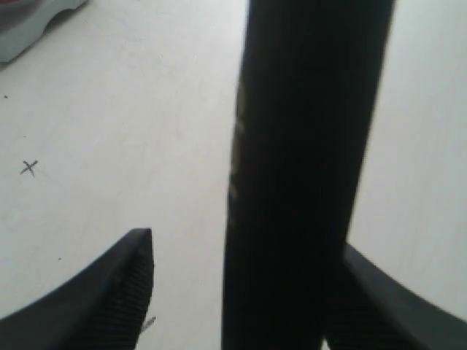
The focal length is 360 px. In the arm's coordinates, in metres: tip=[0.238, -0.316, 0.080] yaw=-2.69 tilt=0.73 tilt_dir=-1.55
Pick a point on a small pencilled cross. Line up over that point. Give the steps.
Small pencilled cross: pixel (28, 167)
Spot straight below the gripper: (176, 259)
Offset right in the picture ≈ -0.082 m
Offset up in the picture ≈ 0.047 m
Picture right, in the arm's axes = (cos(yaw), sin(yaw)) = (cos(-2.69), sin(-2.69)) = (-0.900, -0.436)
Picture up, in the arm's axes = (-sin(yaw), cos(yaw)) = (0.436, -0.900)
Move = offset right · picture right + offset up · picture up = -0.082 · (-0.900, -0.436) + 0.047 · (0.436, -0.900) = (0.094, -0.007) m
New position = tip + move = (0.238, -0.316) + (0.094, -0.007) = (0.332, -0.323) m
Distance to move = √(0.094² + (-0.007)²) = 0.094 m
Lined up to begin with (within 0.02 m)? 0.094 ≥ 0.02, so no
